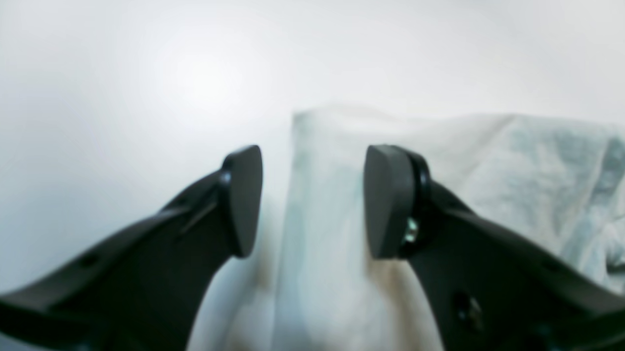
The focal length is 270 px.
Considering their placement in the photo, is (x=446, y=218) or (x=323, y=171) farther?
(x=323, y=171)

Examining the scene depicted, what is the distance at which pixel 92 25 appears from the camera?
5.44 inches

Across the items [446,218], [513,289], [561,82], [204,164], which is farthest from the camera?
[561,82]

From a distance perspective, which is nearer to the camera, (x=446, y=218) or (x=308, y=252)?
(x=446, y=218)

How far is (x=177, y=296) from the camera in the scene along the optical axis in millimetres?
71

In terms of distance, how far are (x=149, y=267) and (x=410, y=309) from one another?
0.441ft

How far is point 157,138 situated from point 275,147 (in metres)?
0.060

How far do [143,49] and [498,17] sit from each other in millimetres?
230

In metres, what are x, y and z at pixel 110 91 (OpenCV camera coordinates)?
(-0.102, -0.043, 0.137)

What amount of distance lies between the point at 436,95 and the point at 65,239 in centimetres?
21.9

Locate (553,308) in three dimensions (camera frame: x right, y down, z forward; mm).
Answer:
(43, 24, 46)

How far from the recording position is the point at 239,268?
0.462 feet

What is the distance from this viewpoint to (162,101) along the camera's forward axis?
0.463 feet

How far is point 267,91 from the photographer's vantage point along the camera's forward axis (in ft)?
0.499

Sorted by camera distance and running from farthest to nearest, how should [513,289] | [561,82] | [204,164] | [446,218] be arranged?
[561,82] > [204,164] > [446,218] > [513,289]

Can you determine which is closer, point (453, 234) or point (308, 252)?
point (453, 234)

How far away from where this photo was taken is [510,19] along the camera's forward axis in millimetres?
189

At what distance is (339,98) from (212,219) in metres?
0.107

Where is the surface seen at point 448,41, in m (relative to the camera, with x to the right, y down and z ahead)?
(0.090, -0.089, 0.177)

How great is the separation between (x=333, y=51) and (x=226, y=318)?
0.526 ft

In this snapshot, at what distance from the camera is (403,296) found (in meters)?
0.146

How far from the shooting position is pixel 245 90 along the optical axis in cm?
15.0

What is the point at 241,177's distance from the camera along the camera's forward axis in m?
0.095
